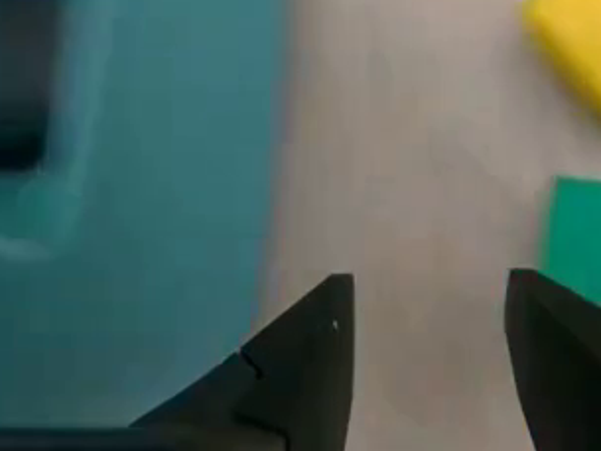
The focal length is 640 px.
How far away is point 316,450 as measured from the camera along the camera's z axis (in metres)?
0.072

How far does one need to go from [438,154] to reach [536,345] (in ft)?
0.218

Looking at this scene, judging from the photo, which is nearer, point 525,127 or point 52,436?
point 52,436

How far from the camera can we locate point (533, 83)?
13.8 centimetres

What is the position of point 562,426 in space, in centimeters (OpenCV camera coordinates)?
(3.4, 2.6, 8.1)

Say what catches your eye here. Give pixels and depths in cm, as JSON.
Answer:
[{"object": "green block", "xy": [590, 239], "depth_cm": 12.4}]

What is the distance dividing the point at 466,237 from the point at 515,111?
31 millimetres

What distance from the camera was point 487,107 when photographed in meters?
0.142

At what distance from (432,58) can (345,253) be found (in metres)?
0.051

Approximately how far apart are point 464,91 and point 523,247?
39 millimetres

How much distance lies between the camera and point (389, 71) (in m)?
0.153

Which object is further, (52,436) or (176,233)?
(176,233)

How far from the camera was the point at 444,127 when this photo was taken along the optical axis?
146 millimetres

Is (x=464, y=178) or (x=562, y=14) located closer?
(x=562, y=14)

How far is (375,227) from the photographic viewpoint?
0.492 feet

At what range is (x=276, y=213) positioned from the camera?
0.161 m

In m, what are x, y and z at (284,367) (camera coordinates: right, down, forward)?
(-0.001, 0.015, 0.071)

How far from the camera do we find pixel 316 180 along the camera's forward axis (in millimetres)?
158
